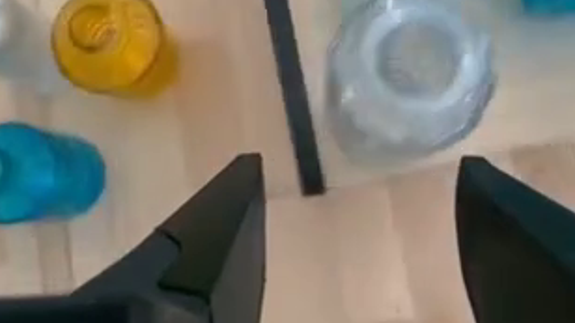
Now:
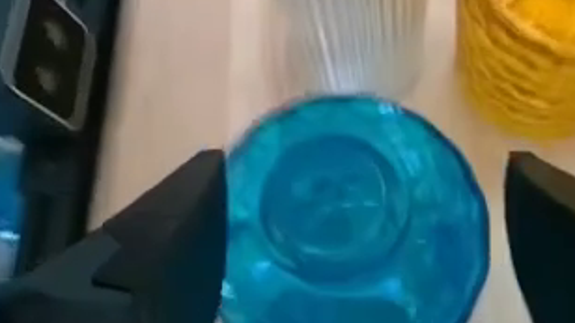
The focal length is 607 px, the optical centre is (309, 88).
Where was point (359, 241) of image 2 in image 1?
[8, 181]
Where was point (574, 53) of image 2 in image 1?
[95, 91]
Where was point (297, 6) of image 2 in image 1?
out of view
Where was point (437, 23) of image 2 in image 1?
hidden
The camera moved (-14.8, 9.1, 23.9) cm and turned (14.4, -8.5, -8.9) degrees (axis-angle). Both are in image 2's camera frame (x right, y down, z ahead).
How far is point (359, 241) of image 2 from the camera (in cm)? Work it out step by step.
In image 1: (8, 181)
Lens distortion: small
Corrected for the turn = (8, 181) rotated by (-14.4, 8.5, 8.9) degrees = (76, 293)
Disparity in x = 76 - 359 = -283 px
Pixels from centre = 76 - 309 = -233 px
Depth = (focal length * move right - pixels from centre * move ahead) / disparity = (607 * (-14.8) - (-233) * 23.9) / (-283) = (-8983.6 - (-5568.7)) / (-283) = -3414.9 / (-283) = 12.1 cm
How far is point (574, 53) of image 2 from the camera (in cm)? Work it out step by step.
In image 1: (95, 91)
Lens distortion: small
Corrected for the turn = (95, 91) rotated by (-14.4, 8.5, 8.9) degrees = (178, 217)
Disparity in x = 178 - 574 = -396 px
Pixels from centre = 178 - 309 = -131 px
Depth = (focal length * move right - pixels from centre * move ahead) / disparity = (607 * (-14.8) - (-131) * 23.9) / (-396) = (-8983.6 - (-3130.9)) / (-396) = -5852.7 / (-396) = 14.8 cm
